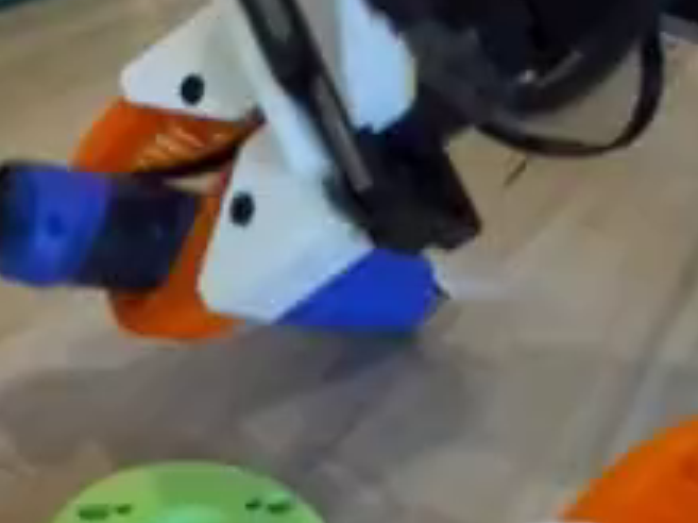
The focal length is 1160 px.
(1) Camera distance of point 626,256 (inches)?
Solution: 23in
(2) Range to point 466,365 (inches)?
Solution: 19in
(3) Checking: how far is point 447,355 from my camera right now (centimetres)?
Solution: 48cm
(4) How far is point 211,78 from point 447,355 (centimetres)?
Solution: 18cm
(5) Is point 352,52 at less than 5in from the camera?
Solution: no
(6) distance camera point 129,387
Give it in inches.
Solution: 17in
